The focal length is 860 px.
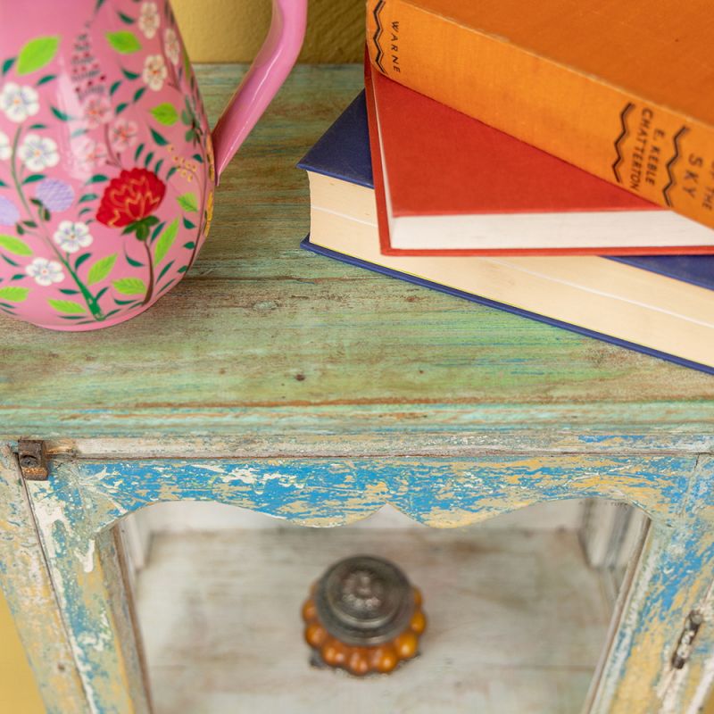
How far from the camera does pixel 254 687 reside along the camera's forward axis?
0.96 metres

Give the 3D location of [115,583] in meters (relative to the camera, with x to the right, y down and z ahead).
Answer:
(-0.19, 0.17, 0.66)

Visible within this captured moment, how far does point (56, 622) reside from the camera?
0.67m

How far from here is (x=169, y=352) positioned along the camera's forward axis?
519 millimetres

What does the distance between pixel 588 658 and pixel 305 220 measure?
0.66 meters

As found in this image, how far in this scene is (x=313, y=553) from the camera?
1.12 m

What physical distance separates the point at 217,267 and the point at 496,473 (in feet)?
0.76

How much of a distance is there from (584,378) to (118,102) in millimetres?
297

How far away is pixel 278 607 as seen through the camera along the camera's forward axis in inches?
41.3

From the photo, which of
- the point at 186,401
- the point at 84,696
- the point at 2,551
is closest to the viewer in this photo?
the point at 186,401

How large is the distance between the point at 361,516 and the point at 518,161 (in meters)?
0.26

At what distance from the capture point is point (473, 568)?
1.10 m

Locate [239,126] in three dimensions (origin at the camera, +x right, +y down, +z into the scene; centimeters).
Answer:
(-7, -13, 50)

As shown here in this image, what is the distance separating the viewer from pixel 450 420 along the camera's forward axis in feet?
1.62

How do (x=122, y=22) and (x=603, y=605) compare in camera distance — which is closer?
(x=122, y=22)

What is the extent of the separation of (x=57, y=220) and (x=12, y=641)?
2.09 feet

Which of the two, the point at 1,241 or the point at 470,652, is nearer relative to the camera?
the point at 1,241

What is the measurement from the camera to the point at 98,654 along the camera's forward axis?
69 cm

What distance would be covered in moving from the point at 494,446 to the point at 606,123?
0.21 metres

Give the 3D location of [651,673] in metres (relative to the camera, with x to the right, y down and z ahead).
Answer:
(0.25, 0.26, 0.72)

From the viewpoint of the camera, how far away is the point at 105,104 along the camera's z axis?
0.41 m

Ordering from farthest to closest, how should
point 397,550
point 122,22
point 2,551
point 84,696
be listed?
1. point 397,550
2. point 84,696
3. point 2,551
4. point 122,22

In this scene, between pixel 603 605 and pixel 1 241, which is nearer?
pixel 1 241
